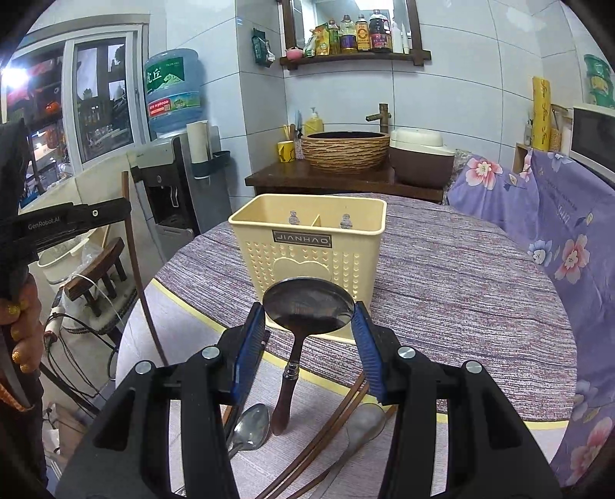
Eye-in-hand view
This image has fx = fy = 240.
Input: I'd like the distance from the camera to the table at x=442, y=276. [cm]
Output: Approx. 33.6 cm
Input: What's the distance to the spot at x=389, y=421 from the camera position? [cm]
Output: Approx. 17.3 cm
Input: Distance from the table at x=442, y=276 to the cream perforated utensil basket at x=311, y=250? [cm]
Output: Approx. 25.7 cm
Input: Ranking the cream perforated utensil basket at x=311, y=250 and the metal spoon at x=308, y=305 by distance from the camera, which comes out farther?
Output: The cream perforated utensil basket
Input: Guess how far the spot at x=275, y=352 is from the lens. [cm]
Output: Approx. 25.9 cm
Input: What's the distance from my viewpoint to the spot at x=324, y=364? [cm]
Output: Approx. 24.1 cm
